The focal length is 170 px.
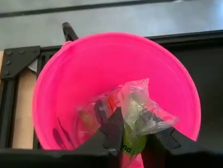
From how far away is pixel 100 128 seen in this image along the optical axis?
0.075 metres

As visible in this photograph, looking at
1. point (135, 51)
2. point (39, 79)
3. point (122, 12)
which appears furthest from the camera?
point (122, 12)

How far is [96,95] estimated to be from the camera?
0.232m

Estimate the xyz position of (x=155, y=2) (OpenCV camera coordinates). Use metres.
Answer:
(0.443, -0.820, 1.742)

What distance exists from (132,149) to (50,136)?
0.090 meters

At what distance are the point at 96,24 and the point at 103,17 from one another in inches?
4.48

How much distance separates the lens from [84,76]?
0.200 meters

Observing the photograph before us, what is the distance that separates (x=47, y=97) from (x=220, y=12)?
2056 mm

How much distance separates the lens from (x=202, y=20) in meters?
1.649

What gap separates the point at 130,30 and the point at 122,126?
1.539 metres

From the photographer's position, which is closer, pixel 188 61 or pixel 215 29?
pixel 188 61

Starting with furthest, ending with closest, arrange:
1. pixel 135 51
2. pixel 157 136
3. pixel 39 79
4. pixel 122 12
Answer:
pixel 122 12 > pixel 135 51 > pixel 39 79 > pixel 157 136

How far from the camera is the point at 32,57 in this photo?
280 mm

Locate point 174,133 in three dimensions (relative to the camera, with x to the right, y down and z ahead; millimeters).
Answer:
(26, 20, 69)

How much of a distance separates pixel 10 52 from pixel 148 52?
0.231 m

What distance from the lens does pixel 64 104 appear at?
194 millimetres

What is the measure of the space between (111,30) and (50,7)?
2.101 feet

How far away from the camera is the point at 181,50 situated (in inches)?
12.97

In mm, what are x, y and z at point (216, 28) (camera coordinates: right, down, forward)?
(981, -515, 1607)

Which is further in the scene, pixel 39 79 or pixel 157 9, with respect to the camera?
pixel 157 9

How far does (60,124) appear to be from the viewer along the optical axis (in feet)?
0.598

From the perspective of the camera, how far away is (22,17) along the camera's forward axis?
5.043ft

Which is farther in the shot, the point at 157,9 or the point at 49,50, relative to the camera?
the point at 157,9
